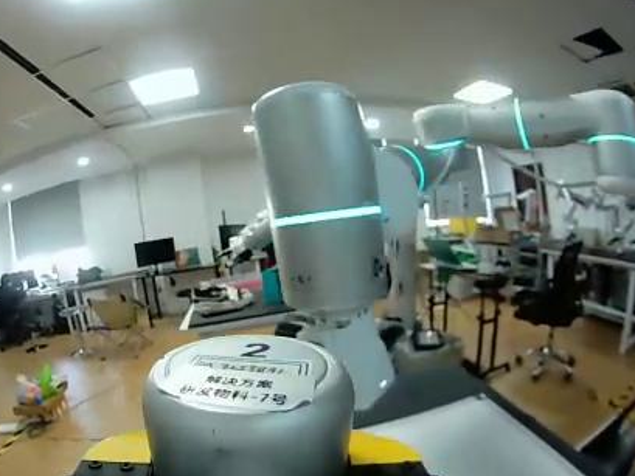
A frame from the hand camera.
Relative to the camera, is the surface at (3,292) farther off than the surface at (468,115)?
yep
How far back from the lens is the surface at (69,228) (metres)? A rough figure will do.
4.0 m
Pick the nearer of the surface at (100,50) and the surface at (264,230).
the surface at (264,230)
